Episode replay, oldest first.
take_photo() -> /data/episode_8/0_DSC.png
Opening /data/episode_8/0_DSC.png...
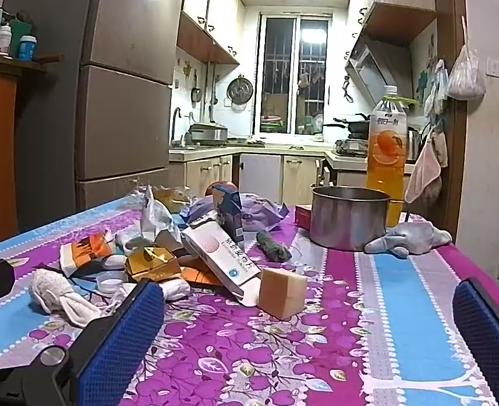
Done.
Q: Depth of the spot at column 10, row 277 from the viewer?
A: Approximately 15 centimetres
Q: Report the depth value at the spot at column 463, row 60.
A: Approximately 129 centimetres
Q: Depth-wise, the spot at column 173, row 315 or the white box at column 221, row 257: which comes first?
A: The spot at column 173, row 315
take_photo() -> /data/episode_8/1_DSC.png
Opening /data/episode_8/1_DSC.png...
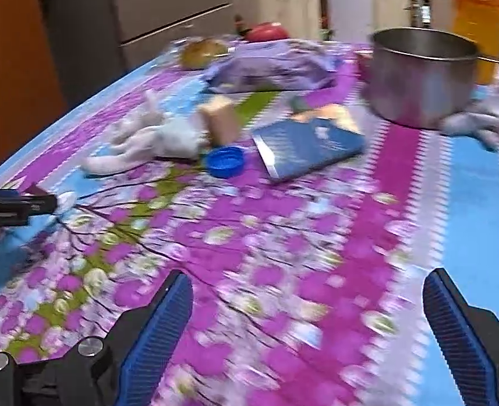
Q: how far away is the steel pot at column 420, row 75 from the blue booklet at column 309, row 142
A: Approximately 14 centimetres
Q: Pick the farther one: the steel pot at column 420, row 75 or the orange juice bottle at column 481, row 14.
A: The orange juice bottle
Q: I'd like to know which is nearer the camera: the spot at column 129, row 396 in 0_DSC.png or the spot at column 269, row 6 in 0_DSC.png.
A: The spot at column 129, row 396 in 0_DSC.png
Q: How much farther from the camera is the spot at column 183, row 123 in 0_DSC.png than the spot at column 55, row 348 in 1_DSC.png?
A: 305 centimetres
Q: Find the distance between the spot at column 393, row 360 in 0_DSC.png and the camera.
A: Approximately 27 centimetres
